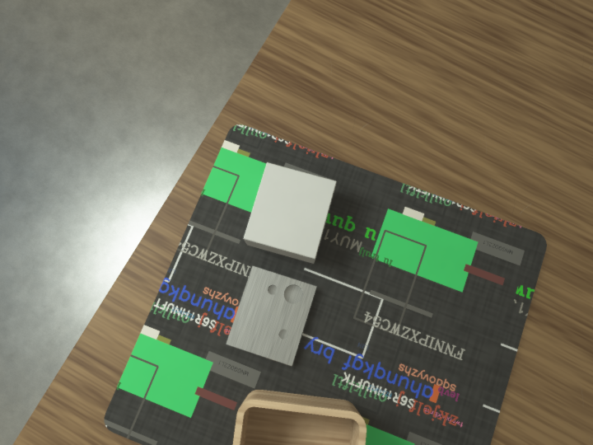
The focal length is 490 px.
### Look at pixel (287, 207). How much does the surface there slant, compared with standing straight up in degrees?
90

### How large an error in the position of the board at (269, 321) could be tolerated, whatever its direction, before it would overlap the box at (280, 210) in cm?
2

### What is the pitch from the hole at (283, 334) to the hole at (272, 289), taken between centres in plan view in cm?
5

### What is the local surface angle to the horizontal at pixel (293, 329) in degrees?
0

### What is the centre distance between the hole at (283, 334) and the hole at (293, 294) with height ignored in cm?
5

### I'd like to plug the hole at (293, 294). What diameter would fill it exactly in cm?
2

